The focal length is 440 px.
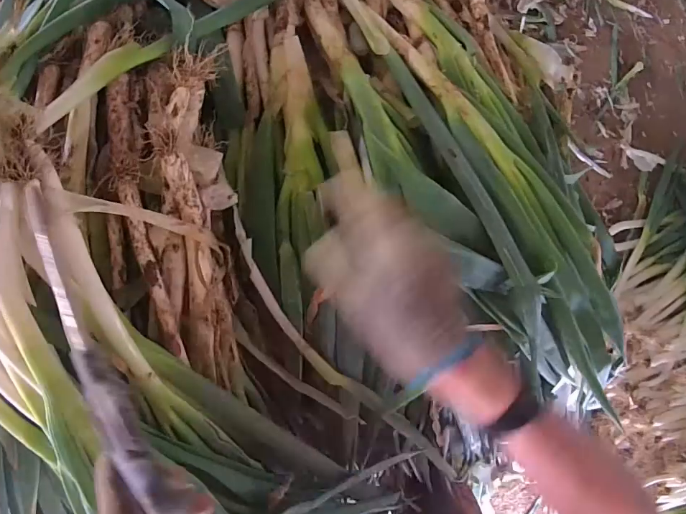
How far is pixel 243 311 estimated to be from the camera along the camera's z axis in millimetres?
584

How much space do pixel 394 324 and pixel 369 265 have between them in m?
0.045

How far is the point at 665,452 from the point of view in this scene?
3.256 feet

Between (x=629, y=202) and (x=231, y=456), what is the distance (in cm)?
142.1

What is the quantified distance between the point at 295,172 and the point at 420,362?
329 mm

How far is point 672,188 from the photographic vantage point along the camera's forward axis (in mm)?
1241

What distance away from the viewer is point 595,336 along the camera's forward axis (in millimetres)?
553

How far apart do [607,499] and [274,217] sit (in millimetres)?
479

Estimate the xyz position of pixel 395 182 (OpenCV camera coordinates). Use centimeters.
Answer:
(6.2, -8.8, 51.6)

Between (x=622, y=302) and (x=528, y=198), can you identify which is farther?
(x=622, y=302)

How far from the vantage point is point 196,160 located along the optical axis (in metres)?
0.469

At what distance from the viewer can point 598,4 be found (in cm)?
120.8

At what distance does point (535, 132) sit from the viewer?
0.676 metres

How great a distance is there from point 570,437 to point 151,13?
0.698 m

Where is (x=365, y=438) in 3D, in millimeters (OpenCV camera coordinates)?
(36, 282, 647)

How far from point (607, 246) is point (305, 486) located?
69.9 cm

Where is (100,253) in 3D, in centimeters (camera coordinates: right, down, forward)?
(-28.7, -0.7, 46.8)

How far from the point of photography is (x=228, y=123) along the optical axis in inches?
22.28

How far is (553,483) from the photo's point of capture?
27.9 cm
